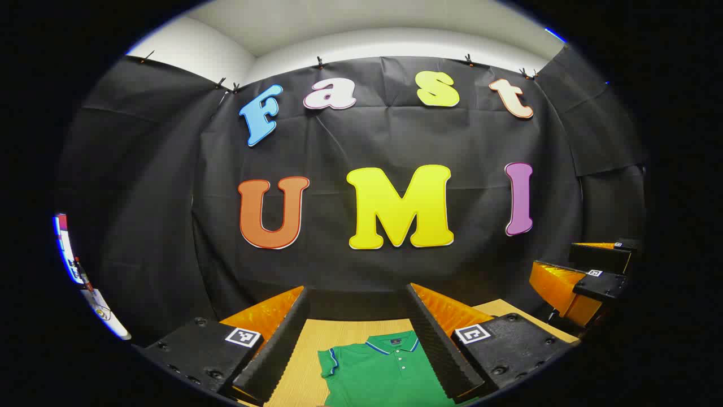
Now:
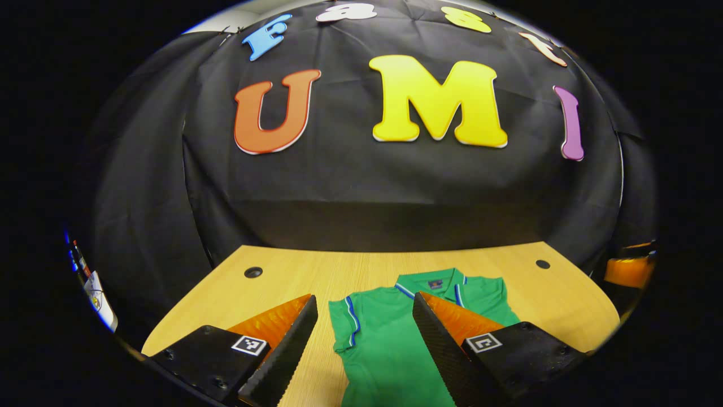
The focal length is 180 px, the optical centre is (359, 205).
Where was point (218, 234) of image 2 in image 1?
[224, 295]
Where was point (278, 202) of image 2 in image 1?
[279, 284]
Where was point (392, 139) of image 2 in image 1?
[363, 248]
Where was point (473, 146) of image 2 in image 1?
[425, 247]
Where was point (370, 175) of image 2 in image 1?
[346, 272]
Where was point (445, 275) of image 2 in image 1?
[404, 335]
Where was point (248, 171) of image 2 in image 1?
[253, 259]
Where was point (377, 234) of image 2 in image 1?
[353, 310]
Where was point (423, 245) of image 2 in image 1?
[390, 317]
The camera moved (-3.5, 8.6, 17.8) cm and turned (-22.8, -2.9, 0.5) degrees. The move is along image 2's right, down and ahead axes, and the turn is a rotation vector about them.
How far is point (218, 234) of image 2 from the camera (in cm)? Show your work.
Match in image 1: (224, 295)
Lens distortion: too large to triangulate
Depth by eye ≈ 46.6 cm
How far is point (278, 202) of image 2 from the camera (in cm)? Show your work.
Match in image 1: (279, 284)
Lens distortion: too large to triangulate
Depth by eye ≈ 41.1 cm
